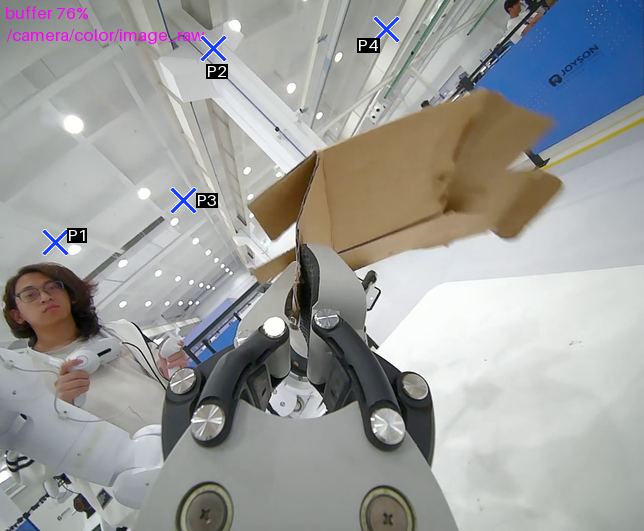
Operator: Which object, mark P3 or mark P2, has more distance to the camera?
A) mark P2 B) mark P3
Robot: B
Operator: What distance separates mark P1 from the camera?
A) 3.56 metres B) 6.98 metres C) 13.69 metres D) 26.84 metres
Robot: A
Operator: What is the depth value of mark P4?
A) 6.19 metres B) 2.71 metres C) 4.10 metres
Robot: C
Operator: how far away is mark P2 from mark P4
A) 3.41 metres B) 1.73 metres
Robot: A
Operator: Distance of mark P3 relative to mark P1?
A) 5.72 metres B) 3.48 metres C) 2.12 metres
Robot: C
